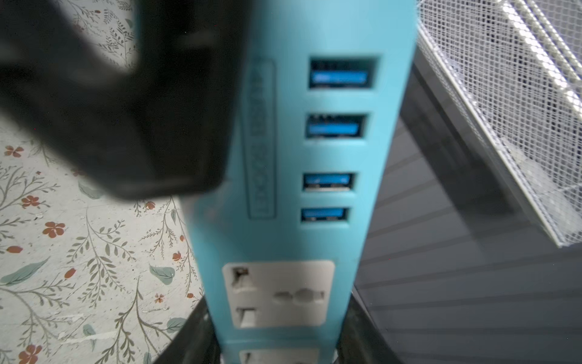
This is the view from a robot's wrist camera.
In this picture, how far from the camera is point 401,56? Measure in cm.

3.7 cm.

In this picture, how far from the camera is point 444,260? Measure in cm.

41.5 cm.

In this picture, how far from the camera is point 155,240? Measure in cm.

27.6 cm.

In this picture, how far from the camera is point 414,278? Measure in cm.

45.7 cm.

